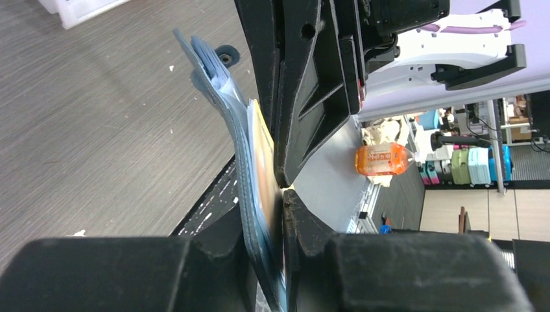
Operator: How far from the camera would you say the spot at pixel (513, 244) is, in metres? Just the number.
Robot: 3.395
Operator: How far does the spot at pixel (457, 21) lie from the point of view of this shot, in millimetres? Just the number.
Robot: 332
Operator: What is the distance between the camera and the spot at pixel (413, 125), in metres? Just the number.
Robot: 1.523
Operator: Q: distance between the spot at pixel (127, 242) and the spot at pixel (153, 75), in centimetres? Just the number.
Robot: 46.2
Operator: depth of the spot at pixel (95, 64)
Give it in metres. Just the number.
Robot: 0.377
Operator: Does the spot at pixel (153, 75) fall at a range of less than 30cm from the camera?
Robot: No
